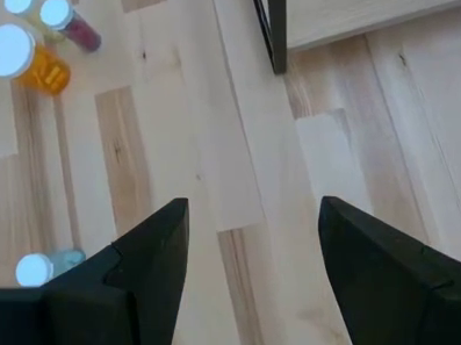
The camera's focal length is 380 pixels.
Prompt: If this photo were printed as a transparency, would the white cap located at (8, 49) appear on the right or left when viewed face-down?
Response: right

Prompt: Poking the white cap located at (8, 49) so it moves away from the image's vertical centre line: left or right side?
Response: right

